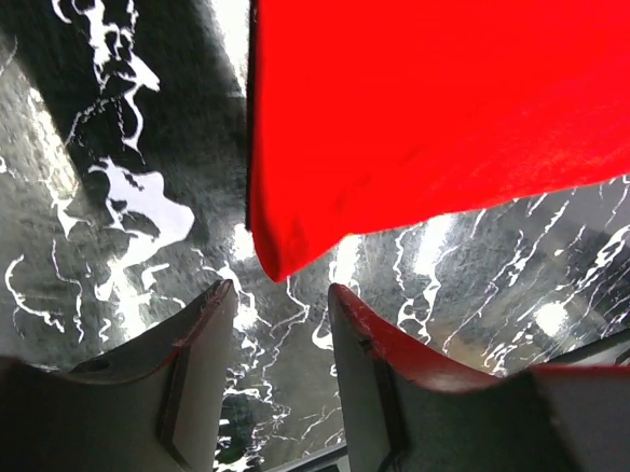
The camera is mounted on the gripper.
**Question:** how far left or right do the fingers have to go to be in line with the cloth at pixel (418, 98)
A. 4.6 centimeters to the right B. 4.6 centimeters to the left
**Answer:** A

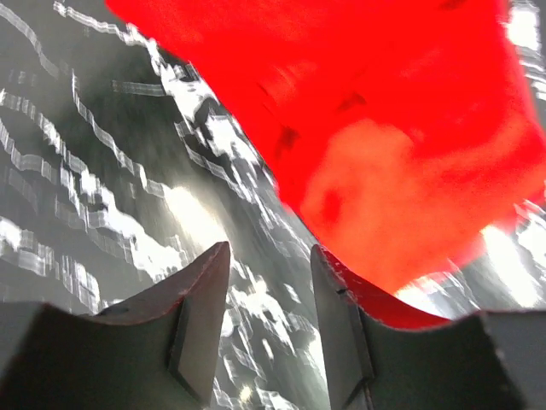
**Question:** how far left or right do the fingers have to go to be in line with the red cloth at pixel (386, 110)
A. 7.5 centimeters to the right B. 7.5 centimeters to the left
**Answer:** A

